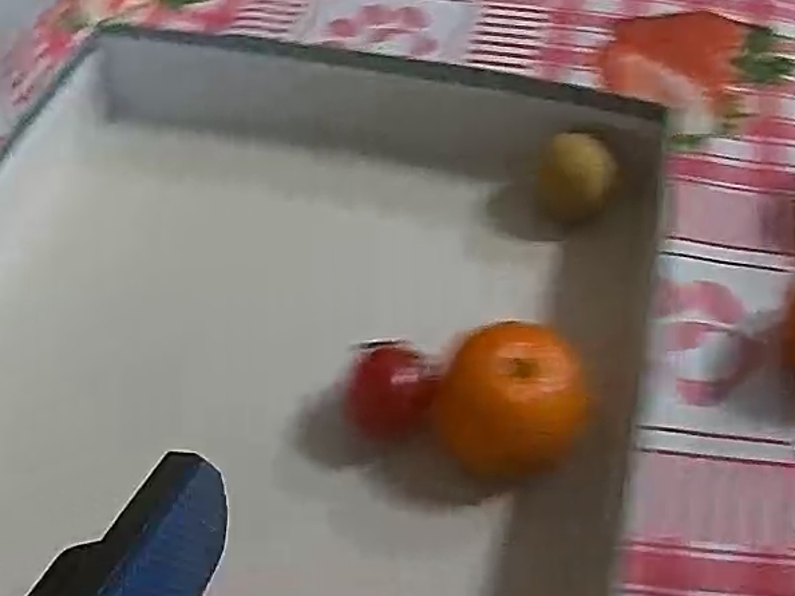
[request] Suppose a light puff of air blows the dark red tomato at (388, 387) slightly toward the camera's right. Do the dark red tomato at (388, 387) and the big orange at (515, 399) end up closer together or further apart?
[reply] Closer together.
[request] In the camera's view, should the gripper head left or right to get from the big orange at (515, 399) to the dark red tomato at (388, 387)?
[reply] Left.
